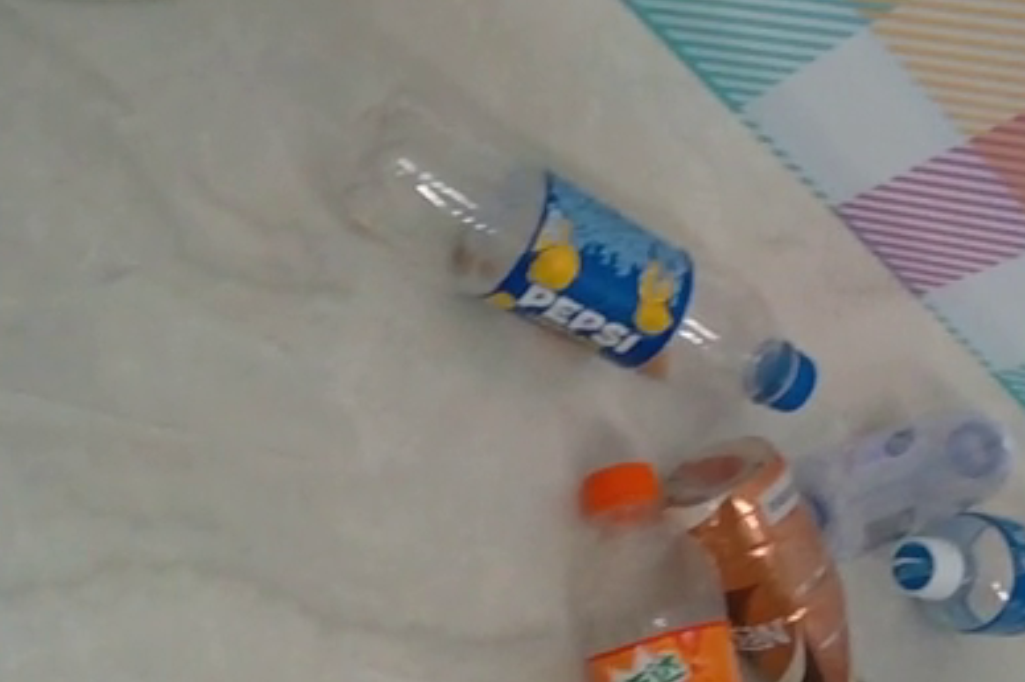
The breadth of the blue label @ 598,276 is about five centimetres.
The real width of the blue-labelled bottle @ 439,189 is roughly five centimetres.
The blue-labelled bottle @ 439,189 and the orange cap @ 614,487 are fourteen centimetres apart.
